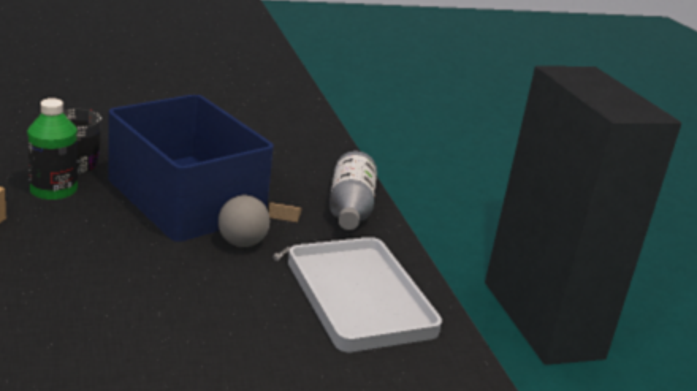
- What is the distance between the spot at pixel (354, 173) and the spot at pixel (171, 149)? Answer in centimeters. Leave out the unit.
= 31.7
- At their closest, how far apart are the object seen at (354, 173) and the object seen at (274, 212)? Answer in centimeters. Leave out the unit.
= 4.5
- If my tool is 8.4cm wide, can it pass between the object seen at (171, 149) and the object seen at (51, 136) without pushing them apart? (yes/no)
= No.
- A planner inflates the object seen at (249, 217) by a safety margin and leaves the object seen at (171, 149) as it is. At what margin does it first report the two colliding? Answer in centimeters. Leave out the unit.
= 0.8
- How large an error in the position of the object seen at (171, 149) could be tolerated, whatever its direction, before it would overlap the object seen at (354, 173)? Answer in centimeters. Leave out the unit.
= 9.3
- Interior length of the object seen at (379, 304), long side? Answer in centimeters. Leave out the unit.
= 19.8
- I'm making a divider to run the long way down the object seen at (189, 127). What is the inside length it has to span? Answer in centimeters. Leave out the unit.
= 21.3
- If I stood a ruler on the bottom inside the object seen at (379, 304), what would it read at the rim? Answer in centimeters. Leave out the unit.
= 1.6
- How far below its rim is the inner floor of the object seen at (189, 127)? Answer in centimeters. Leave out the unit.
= 11.2
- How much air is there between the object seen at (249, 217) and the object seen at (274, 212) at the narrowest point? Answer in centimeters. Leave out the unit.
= 5.1
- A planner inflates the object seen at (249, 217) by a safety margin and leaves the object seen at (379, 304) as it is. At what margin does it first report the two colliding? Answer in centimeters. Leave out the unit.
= 4.2
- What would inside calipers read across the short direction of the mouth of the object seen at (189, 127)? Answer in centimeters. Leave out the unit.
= 15.4
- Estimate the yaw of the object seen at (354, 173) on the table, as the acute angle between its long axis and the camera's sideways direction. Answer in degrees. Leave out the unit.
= 86
